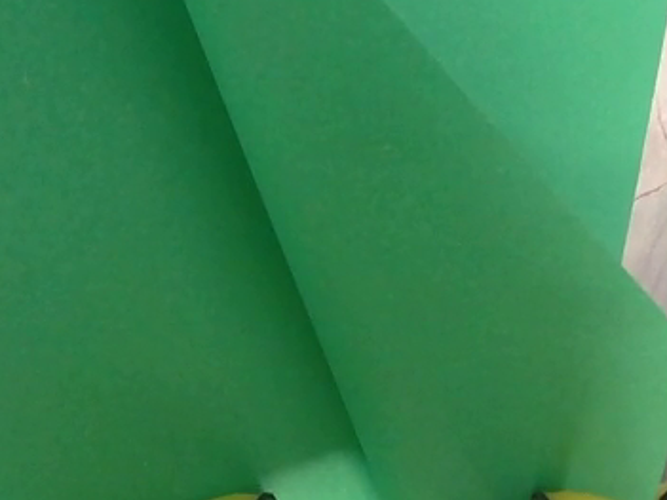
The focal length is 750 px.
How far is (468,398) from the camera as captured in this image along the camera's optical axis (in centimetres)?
8.5

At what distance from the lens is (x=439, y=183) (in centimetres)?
7.4

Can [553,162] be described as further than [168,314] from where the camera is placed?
Yes

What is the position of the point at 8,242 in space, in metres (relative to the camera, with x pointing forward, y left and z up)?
(0.070, 0.029, 0.001)

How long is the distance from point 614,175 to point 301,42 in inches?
2.59

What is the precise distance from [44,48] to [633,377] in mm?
72

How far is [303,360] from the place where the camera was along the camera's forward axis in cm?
9.1

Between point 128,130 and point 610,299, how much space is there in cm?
5.4

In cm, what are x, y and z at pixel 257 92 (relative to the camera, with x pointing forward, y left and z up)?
(7.0, 0.7, 1.5)

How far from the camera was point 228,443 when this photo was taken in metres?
0.089

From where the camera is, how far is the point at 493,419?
86mm

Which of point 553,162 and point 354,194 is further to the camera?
point 553,162

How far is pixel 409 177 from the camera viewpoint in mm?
73

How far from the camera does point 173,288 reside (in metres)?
0.080

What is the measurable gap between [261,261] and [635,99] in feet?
0.216

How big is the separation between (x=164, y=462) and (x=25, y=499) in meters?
0.014

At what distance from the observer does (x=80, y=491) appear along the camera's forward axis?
0.080 meters

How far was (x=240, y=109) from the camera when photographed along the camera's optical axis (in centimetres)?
7.2

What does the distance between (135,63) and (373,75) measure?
2.2 centimetres

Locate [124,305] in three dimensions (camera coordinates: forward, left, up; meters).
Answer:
(0.077, 0.021, -0.006)

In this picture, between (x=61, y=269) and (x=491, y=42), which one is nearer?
(x=61, y=269)
